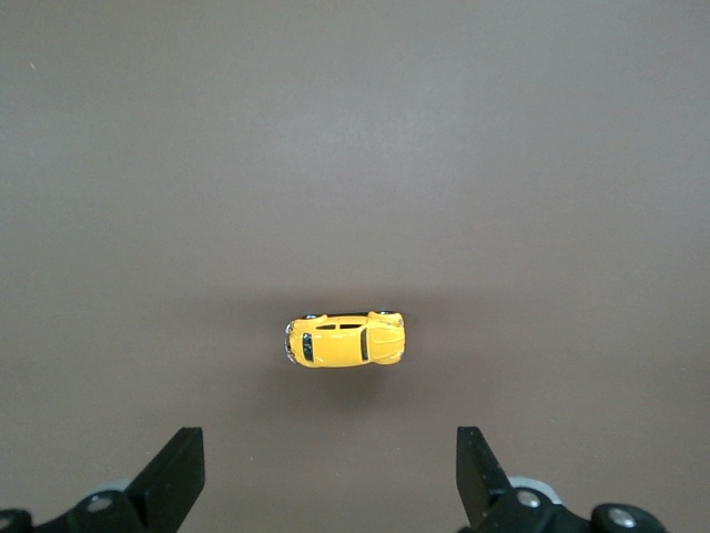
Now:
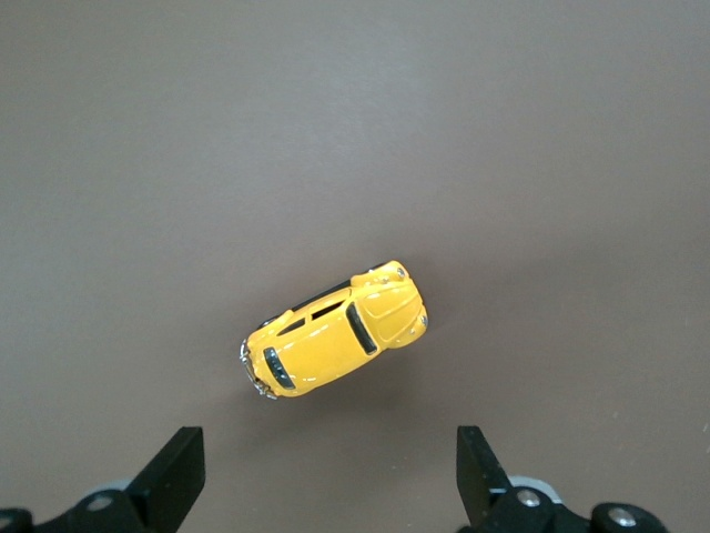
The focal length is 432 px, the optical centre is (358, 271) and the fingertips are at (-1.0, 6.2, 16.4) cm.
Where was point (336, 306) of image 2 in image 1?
[356, 326]
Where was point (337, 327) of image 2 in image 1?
[352, 338]
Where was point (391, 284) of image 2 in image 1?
[391, 326]
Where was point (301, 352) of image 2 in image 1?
[324, 343]
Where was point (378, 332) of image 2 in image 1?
[373, 351]
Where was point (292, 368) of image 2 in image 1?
[316, 350]
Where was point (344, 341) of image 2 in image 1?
[352, 347]
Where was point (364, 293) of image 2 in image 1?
[374, 325]
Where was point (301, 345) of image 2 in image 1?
[326, 339]
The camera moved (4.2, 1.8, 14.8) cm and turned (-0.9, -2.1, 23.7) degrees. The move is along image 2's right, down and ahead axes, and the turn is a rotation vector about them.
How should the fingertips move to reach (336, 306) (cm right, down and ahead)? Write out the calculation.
In image 1: (356, 326)
Lens distortion: small
Corrected for the turn = (356, 326) rotated by (0.9, 2.1, -23.7) degrees = (392, 312)
Disparity in x = 392 - 336 = 56 px
Pixels from centre = 392 - 358 = 34 px
Depth = (focal length * move right - pixels from centre * move ahead) / disparity = (432 * 4.2 - 34 * 14.8) / 56 = (1814.4 - 503.2) / 56 = 1311.2 / 56 = 23.4 cm
Right of the camera = (x - centre x) * depth / focal length = (336 - 358) * 23.4 / 432 = -1.2 cm
Down from the camera = (y - centre y) * depth / focal length = (306 - 271) * 23.4 / 432 = 1.9 cm
Offset = (right, down, depth) - fingertips = (-1.2, 1.9, 23.4) - (-1.0, 6.2, 16.4) = (-0.2, -4.3, 7.0) cm
Is that point where the fingertips would close? no
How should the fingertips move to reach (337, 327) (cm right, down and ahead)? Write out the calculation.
In image 1: (352, 338)
Lens distortion: small
Corrected for the turn = (352, 338) rotated by (0.9, 2.1, -23.7) degrees = (393, 325)
Disparity in x = 393 - 337 = 56 px
Pixels from centre = 393 - 358 = 35 px
Depth = (focal length * move right - pixels from centre * move ahead) / disparity = (432 * 4.2 - 35 * 14.8) / 56 = (1814.4 - 518) / 56 = 1296.4 / 56 = 23.2 cm
Right of the camera = (x - centre x) * depth / focal length = (337 - 358) * 23.2 / 432 = -1.1 cm
Down from the camera = (y - centre y) * depth / focal length = (327 - 271) * 23.2 / 432 = 3.0 cm
Offset = (right, down, depth) - fingertips = (-1.1, 3.0, 23.2) - (-1.0, 6.2, 16.4) = (-0.1, -3.2, 6.8) cm
Is that point where the fingertips would close? no
